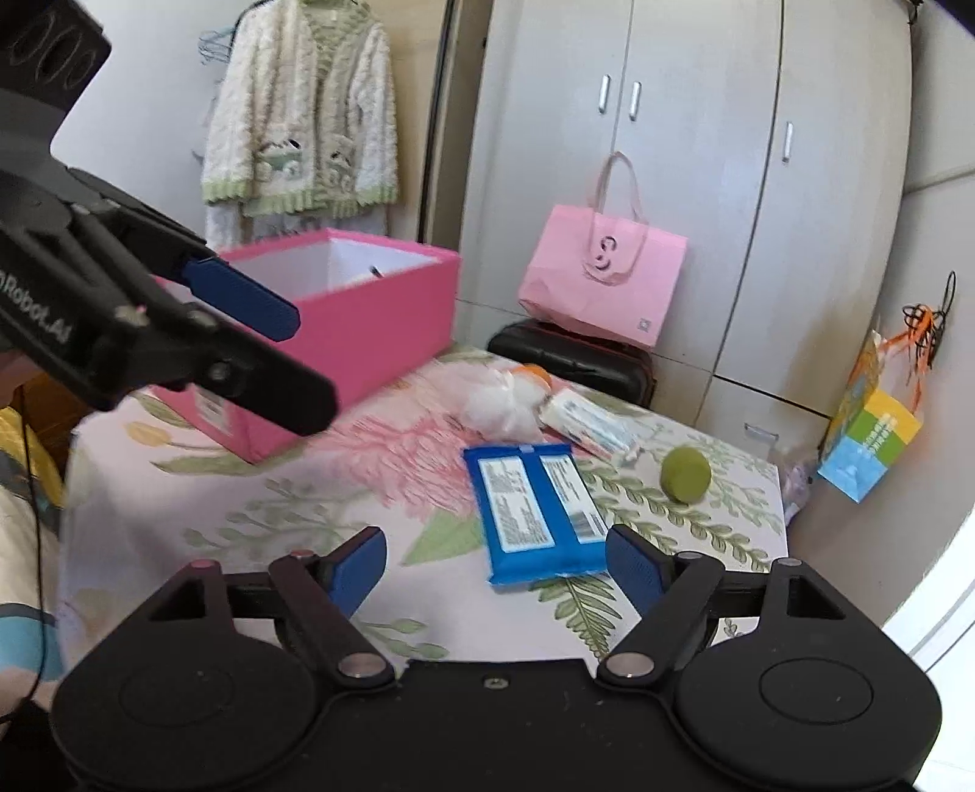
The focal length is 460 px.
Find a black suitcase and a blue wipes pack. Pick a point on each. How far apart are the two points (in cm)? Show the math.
Black suitcase: pixel (617, 370), depth ~ 89.0 cm
Blue wipes pack: pixel (540, 515), depth ~ 27.2 cm
Offset in the image plane ~ 28.4 cm
Depth offset = 89.0 - 27.2 = 61.8 cm
Straight-line distance = sqrt(offset in the image plane**2 + depth offset**2) = sqrt(28.4**2 + 61.8**2) = 68.0 cm
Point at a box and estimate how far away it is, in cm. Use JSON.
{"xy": [373, 301], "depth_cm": 35.1}
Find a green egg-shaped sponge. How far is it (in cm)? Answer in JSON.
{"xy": [685, 477], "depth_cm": 32.1}
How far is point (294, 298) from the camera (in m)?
0.510
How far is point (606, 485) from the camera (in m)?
0.338
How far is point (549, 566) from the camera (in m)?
0.240
